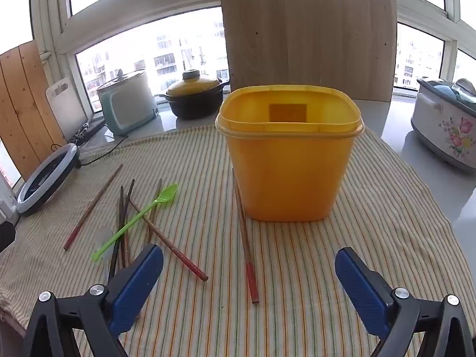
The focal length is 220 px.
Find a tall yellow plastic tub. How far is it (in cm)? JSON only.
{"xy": [290, 137], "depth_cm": 17.3}
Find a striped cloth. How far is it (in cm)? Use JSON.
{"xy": [198, 337], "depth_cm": 17.2}
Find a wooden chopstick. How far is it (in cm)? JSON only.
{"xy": [94, 202], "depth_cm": 32.1}
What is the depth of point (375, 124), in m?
0.47
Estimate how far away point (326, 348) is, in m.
0.15
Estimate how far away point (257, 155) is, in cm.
19.6
